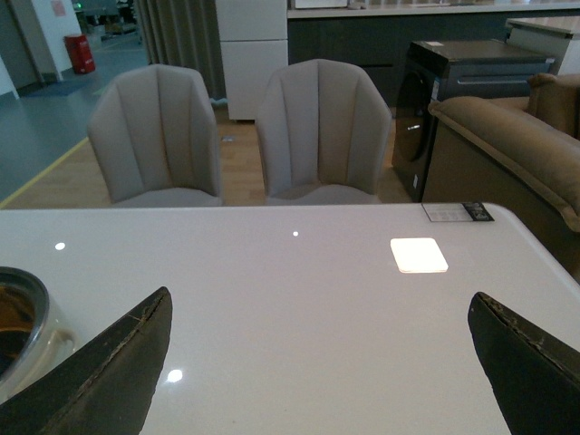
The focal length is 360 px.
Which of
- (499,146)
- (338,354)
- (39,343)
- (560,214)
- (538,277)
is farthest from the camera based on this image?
(499,146)

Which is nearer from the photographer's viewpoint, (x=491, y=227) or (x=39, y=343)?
(x=39, y=343)

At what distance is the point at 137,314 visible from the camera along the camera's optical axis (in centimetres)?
8.6

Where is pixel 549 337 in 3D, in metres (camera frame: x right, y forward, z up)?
(0.058, 0.080, -0.026)

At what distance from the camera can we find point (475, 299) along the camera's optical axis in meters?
0.10

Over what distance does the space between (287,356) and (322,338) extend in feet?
0.19

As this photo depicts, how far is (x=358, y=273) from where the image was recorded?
637 mm

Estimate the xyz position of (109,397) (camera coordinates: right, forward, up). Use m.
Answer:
(-0.036, 0.071, -0.035)

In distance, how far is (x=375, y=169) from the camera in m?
1.25

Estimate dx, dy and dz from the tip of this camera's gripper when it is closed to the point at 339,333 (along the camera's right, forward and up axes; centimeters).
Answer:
(6.3, 41.9, -13.8)

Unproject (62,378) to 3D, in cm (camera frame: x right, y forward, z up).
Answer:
(-4.2, 6.6, -2.9)

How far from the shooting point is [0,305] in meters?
0.45

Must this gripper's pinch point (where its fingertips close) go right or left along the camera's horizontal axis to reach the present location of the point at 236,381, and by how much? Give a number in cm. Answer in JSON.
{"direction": "left", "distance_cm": 7.4}

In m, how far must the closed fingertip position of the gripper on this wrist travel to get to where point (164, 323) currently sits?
0.04

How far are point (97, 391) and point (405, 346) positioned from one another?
0.50m

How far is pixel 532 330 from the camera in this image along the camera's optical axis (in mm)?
82

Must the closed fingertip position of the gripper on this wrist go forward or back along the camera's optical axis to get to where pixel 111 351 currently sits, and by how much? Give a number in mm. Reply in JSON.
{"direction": "back", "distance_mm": 27}

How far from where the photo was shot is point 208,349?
0.49 m

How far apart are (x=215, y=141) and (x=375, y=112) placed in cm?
55.0

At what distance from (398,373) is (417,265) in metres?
0.24

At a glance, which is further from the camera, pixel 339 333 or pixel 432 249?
pixel 432 249

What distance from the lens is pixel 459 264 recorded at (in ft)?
2.15

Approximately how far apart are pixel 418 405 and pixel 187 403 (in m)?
0.27

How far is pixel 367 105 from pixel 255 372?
94.9 centimetres

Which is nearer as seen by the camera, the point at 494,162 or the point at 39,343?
the point at 39,343

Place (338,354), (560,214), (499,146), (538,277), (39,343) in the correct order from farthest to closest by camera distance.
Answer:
(499,146) > (560,214) > (538,277) > (338,354) > (39,343)

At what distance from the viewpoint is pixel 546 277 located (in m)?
0.62
